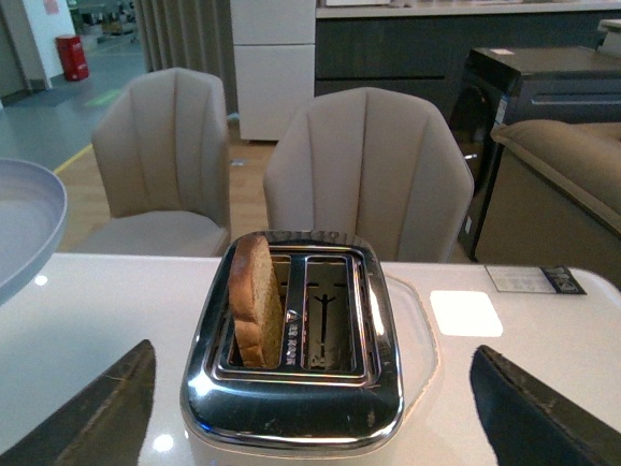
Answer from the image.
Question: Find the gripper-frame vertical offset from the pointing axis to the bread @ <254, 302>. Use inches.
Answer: The gripper should go 4.7 in down.

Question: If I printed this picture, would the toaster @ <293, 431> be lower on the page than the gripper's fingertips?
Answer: Yes.

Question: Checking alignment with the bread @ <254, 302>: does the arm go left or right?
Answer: The bread @ <254, 302>? left.

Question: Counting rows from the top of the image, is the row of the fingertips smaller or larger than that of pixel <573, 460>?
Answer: The row number is smaller for the fingertips.

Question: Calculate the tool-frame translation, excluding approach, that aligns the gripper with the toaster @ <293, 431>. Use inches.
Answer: Shift 0.1 in right and 5.9 in down.

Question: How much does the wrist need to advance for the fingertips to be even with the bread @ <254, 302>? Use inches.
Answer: It's 7.5 in.

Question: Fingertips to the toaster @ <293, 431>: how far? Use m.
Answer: About 0.180 m from the toaster @ <293, 431>.

